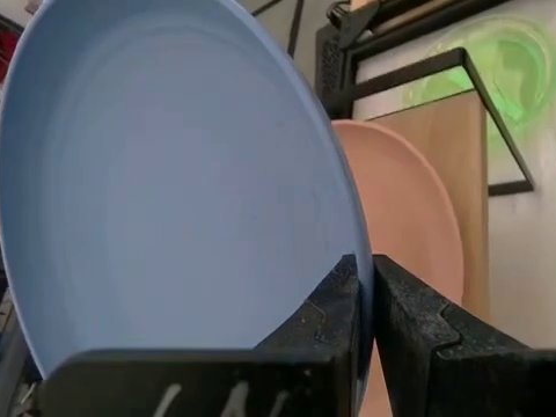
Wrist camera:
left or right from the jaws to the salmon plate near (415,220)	right
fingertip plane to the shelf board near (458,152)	84 mm
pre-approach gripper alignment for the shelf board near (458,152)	49 mm to the right and 21 mm up
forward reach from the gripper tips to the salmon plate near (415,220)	74 mm
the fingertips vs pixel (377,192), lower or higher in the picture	lower
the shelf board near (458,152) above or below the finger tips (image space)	above
